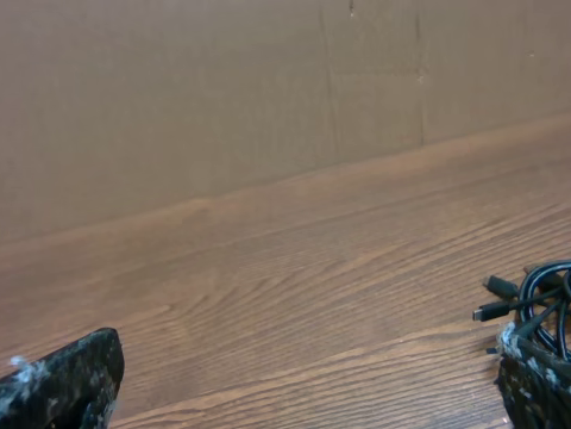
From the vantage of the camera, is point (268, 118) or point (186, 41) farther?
point (268, 118)

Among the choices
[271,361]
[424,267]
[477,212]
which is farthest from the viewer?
[477,212]

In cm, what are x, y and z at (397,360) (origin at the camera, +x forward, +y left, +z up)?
(28.4, -8.5, -11.0)

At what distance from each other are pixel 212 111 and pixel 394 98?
0.924 ft

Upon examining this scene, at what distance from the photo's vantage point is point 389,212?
0.469 metres

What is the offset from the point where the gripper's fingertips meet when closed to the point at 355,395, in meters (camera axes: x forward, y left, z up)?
(0.173, -0.042, -0.093)

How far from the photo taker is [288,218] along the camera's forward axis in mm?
508

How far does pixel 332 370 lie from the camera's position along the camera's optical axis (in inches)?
11.42

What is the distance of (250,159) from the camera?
2.009ft

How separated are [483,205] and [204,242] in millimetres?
345

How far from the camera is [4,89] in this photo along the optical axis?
0.535 m

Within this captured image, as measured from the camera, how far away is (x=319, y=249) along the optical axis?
0.433 m

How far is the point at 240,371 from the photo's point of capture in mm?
309

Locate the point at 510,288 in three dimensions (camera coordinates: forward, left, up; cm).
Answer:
(30.6, -18.7, -6.2)

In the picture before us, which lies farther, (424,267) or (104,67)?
(104,67)

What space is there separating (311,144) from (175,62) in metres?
0.227

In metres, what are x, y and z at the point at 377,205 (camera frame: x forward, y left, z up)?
(0.489, -0.119, 0.012)

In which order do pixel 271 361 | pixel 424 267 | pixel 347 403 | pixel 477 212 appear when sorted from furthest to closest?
1. pixel 477 212
2. pixel 424 267
3. pixel 271 361
4. pixel 347 403

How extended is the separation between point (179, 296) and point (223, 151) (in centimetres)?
26.3

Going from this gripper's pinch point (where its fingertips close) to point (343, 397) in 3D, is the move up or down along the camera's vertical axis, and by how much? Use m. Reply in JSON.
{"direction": "down", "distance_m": 0.095}

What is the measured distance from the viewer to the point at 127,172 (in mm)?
598

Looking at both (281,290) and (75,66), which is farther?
(75,66)

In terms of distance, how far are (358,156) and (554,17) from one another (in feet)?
1.247

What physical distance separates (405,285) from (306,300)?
0.094 metres

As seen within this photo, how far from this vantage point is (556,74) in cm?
61.6

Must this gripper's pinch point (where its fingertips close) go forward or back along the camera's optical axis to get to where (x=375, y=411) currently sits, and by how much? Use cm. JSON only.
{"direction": "forward", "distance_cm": 15.9}

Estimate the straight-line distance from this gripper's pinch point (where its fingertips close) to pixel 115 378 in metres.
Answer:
0.048
